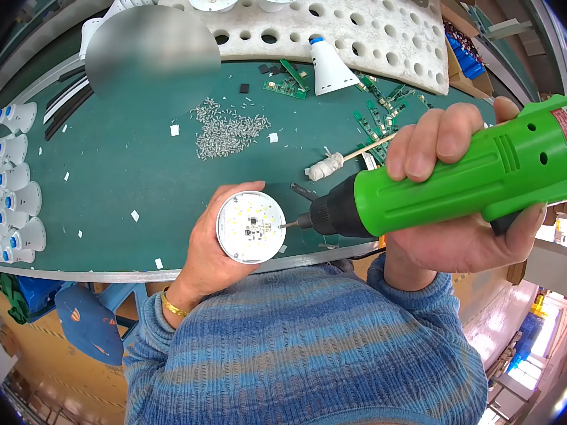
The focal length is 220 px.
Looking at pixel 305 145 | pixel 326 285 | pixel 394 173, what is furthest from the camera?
pixel 305 145

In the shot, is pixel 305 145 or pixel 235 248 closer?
pixel 235 248

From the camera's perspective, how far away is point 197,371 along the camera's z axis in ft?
0.46

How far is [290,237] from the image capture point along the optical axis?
0.32 metres

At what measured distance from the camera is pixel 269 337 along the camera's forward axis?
0.17m

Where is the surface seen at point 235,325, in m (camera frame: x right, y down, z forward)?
(-0.045, 0.106, 0.182)

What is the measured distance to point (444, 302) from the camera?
203 mm

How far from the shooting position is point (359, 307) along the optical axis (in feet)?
0.63

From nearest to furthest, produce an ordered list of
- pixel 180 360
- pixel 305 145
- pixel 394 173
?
pixel 394 173
pixel 180 360
pixel 305 145

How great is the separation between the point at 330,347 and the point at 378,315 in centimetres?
6.0

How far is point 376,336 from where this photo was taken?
0.533 ft

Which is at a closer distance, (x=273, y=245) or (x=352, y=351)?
(x=352, y=351)

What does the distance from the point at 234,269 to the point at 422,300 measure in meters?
0.22

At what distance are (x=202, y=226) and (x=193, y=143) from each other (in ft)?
0.44

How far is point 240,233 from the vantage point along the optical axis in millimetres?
201

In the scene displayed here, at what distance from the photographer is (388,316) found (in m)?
0.18

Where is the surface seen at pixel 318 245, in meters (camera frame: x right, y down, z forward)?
(0.054, 0.050, 0.328)

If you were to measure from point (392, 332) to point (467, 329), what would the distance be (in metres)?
3.74

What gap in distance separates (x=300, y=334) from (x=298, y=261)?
15.3 centimetres

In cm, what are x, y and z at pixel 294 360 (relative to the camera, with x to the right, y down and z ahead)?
(0.9, 12.1, 14.9)

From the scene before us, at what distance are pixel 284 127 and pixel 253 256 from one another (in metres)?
0.19

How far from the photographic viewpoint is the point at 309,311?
197 mm
